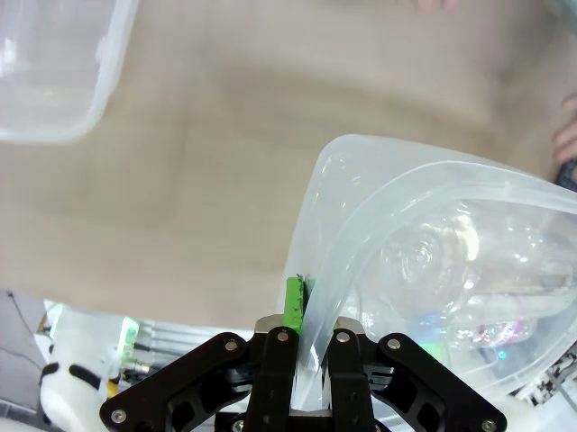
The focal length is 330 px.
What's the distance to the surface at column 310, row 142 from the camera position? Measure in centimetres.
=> Approx. 34.1 cm
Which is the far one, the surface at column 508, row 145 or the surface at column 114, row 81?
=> The surface at column 508, row 145
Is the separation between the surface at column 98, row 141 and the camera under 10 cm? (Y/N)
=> N
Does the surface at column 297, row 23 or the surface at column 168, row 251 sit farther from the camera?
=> The surface at column 168, row 251
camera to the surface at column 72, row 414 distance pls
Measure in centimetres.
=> Approx. 33.0 cm
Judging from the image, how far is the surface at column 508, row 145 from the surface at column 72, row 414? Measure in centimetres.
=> Approx. 73.3 cm
